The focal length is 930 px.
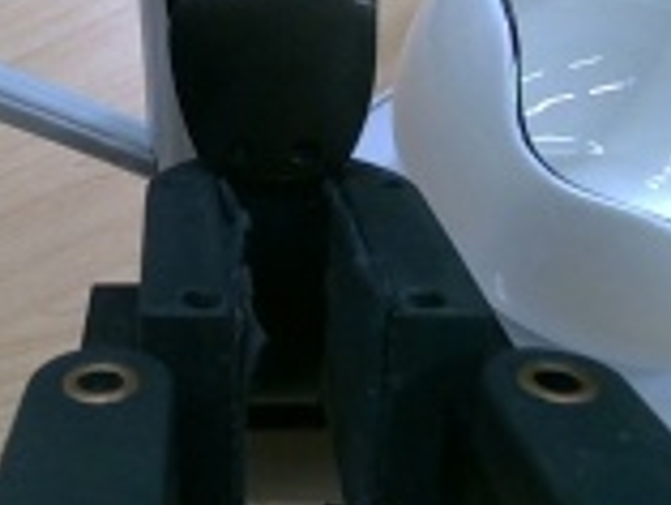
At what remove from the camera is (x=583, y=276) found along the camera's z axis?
0.720 ft

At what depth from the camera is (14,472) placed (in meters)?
0.061

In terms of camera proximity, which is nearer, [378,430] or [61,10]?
[378,430]

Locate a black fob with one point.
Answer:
[271,66]

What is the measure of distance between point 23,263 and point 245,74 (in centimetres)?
20.6

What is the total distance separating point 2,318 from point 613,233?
169 millimetres

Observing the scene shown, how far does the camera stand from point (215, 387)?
0.264 feet

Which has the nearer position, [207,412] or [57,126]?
[207,412]

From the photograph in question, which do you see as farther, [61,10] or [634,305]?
[61,10]

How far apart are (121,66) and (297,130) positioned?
26.0 cm

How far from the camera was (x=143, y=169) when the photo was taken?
4.61 inches

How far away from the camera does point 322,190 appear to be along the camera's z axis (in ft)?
0.352

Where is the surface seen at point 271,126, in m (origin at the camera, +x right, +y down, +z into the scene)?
(-0.007, -0.014, 0.101)

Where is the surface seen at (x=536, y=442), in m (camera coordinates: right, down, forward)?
(0.014, 0.013, 0.069)

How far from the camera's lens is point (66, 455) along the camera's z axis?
0.063 metres

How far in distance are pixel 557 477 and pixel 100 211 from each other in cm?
25.0

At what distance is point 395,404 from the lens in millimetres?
83

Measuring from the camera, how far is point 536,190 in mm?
211
